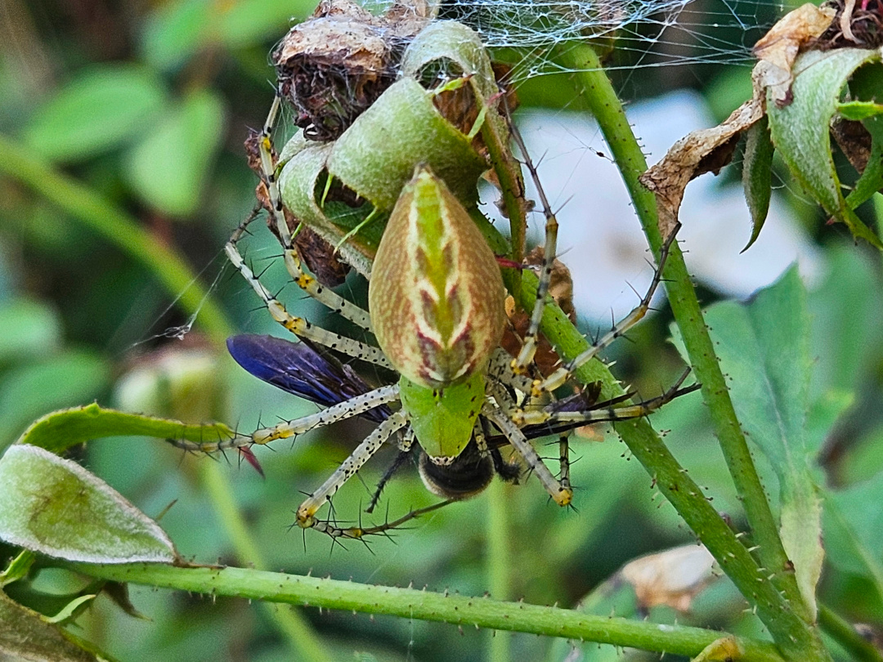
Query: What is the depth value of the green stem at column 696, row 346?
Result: approx. 8.1 centimeters
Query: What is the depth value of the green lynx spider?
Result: approx. 8.1 centimeters
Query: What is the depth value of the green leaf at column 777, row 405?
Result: approx. 9.4 centimeters
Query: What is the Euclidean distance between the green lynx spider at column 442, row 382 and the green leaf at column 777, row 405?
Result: approx. 2.6 centimeters
